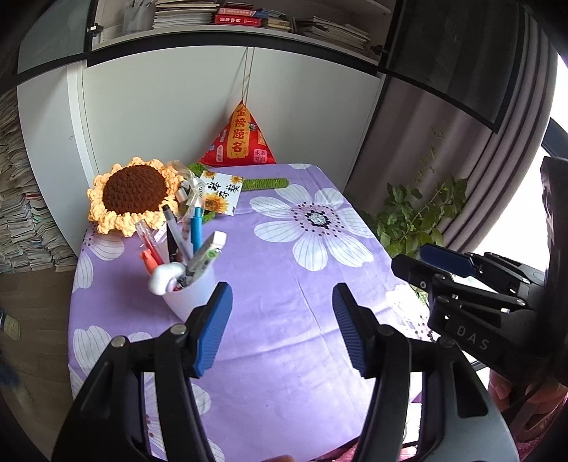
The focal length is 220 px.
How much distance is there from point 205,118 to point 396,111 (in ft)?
2.452

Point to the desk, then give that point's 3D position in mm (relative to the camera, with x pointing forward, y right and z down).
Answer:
(284, 284), at (322, -1, 79)

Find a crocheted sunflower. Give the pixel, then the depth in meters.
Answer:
(133, 194), 0.299 meters

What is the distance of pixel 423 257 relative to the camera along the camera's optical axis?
0.162m

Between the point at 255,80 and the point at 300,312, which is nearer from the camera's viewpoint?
the point at 300,312

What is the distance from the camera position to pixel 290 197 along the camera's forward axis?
47.4 cm

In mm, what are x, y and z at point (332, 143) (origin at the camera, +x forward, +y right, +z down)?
(828, 192, -365)

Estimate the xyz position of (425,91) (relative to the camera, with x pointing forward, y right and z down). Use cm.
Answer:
(56.1, 52.7, -52.7)

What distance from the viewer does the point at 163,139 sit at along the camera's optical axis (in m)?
0.558

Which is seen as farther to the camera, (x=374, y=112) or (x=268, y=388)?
(x=374, y=112)

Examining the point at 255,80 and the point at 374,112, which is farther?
the point at 374,112

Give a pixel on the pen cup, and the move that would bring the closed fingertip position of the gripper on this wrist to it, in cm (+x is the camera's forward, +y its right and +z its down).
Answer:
(190, 291), offset (6.9, -9.6, 2.6)

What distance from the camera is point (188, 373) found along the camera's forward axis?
0.198ft

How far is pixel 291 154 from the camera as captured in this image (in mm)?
800

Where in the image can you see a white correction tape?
(165, 277)

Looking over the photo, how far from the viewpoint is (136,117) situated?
1.517 feet

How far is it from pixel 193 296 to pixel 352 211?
38.6 centimetres

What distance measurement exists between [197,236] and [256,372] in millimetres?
176

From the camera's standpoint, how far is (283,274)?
13.20 inches

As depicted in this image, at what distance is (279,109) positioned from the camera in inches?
25.34

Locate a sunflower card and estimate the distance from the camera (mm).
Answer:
(222, 192), 401 mm

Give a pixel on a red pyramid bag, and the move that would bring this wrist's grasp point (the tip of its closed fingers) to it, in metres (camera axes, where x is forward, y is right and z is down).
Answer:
(241, 142), offset (0.413, -0.116, -0.275)

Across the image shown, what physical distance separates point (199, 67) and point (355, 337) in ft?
2.216
